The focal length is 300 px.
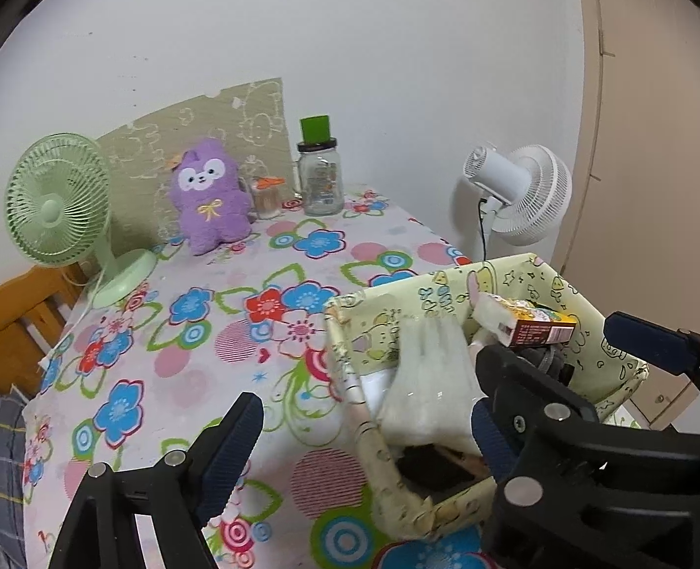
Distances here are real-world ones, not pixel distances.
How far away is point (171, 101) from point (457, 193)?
2.555ft

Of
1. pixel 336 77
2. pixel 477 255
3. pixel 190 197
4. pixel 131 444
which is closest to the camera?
pixel 131 444

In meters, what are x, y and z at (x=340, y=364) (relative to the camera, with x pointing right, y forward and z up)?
(-0.005, 0.164, -0.044)

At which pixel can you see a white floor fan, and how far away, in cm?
(519, 192), 65.0 cm

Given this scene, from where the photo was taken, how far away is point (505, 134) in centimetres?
76.4

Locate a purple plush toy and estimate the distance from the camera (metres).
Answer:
(209, 192), 0.482 metres

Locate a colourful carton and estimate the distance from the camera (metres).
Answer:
[534, 323], 0.177 metres

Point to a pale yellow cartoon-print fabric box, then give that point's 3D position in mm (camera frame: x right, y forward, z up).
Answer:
(356, 394), at (3, 147, -56)

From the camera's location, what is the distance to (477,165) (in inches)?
25.23

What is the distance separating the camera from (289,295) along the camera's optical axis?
382mm

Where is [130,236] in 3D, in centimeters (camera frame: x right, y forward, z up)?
(-49.5, 54.9, 12.2)

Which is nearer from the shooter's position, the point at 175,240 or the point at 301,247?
the point at 301,247

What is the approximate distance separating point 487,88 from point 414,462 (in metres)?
0.90

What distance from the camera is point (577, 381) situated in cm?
19.1

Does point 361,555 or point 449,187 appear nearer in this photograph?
point 361,555

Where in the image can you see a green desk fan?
(61, 207)

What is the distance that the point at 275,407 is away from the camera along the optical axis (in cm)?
25.3

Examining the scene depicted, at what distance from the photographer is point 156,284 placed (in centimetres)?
44.9

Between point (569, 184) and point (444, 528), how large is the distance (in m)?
0.76

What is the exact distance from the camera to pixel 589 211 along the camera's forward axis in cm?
88.3

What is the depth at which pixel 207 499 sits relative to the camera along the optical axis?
0.06 metres

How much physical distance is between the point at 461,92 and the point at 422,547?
0.89 m
